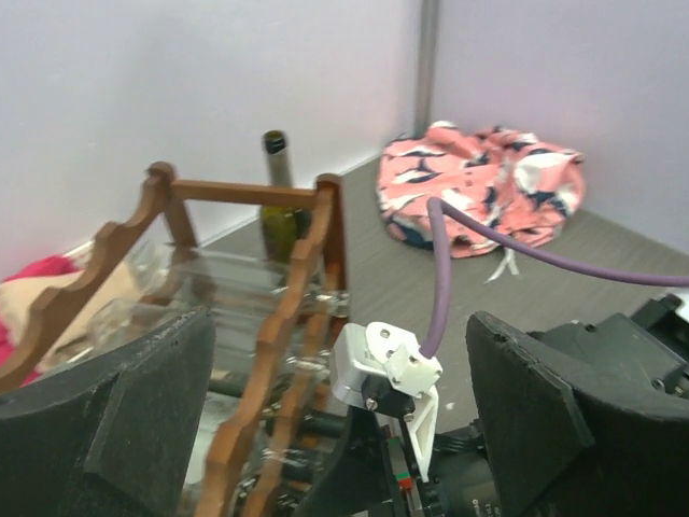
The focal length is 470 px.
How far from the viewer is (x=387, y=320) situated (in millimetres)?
703

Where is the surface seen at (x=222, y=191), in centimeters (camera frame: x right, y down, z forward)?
(-14.2, -7.8, 54.3)

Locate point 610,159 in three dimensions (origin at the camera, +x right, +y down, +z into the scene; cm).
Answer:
(48.4, -17.9, 83.8)

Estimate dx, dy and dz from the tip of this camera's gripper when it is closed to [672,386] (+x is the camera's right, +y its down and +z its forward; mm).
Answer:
(150, 39, 57)

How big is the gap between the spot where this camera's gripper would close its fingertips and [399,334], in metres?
0.097

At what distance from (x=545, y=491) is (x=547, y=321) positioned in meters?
0.655

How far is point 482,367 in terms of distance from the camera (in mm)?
128

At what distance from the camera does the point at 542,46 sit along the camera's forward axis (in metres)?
0.840

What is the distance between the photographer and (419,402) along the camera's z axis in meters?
0.221

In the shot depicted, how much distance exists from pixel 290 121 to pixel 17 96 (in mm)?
438

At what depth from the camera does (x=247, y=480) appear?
0.382 metres

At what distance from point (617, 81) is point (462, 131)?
1.150 ft

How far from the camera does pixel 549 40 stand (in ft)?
2.703

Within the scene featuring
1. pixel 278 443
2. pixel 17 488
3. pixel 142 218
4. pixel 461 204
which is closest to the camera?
pixel 17 488

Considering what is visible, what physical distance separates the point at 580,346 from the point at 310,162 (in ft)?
2.703

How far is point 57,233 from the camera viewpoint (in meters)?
0.701

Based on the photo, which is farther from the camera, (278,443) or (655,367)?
(278,443)

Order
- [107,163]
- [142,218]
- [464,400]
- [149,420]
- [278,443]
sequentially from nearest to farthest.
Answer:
[149,420] → [278,443] → [142,218] → [464,400] → [107,163]

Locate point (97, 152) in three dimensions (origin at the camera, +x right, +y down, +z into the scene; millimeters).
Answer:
(-364, -156, 684)

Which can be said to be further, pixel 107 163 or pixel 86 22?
pixel 107 163

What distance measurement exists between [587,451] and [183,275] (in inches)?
21.45

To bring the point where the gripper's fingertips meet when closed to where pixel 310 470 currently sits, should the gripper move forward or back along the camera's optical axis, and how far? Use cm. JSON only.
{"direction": "forward", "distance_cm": 23.8}

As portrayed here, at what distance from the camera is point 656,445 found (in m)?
0.057

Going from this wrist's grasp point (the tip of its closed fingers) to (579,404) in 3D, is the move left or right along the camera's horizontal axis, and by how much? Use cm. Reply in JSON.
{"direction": "right", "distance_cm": 4.1}

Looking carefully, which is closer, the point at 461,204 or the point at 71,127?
the point at 71,127

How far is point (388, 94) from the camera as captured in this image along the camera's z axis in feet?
3.392
